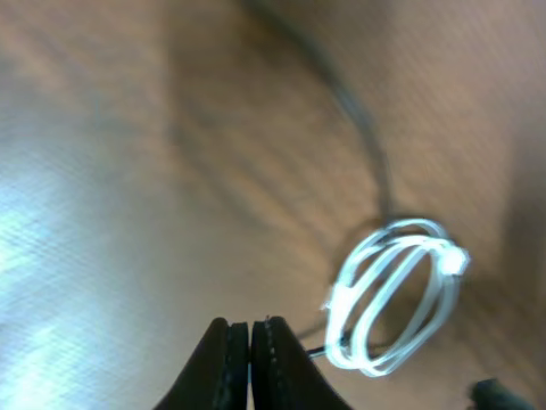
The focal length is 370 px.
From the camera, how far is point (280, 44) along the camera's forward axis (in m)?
0.185

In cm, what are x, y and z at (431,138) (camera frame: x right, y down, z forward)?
(9.7, -4.1, 23.5)

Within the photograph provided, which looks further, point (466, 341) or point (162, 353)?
point (466, 341)

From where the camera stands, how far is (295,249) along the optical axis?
215mm

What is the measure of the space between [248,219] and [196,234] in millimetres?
29

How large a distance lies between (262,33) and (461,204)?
0.569 feet

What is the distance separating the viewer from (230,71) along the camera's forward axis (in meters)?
0.178

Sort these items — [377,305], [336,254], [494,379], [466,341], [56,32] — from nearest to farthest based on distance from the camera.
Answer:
[56,32] → [336,254] → [377,305] → [466,341] → [494,379]

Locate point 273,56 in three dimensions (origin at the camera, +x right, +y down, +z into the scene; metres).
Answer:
(0.000, -0.074, 0.185)

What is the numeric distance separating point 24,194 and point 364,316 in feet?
0.682

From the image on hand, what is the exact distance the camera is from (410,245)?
0.248m

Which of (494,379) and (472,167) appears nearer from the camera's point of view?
(472,167)

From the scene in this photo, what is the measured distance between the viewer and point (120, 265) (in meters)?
0.178

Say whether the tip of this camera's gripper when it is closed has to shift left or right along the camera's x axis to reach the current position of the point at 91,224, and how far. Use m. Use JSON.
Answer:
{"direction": "left", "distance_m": 0.078}

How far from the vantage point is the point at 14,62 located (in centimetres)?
14.3

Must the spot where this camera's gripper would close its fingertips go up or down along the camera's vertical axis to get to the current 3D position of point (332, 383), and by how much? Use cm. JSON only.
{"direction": "down", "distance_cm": 8.5}

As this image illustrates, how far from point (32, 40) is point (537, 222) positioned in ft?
1.124

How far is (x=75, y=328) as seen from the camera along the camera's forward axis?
0.578ft

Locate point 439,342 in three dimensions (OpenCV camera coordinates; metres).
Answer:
(0.122, 0.101, 0.281)

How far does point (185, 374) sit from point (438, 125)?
222 mm

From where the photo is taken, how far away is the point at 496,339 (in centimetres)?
30.6

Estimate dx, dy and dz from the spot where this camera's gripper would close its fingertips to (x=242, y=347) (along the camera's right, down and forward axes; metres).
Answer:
(0.002, -0.003, -0.015)

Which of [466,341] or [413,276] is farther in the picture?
[466,341]

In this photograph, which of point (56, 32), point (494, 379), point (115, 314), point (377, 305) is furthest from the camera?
point (494, 379)

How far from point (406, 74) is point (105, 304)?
0.207m

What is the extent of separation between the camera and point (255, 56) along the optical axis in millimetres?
181

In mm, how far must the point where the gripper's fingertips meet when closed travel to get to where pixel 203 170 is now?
106
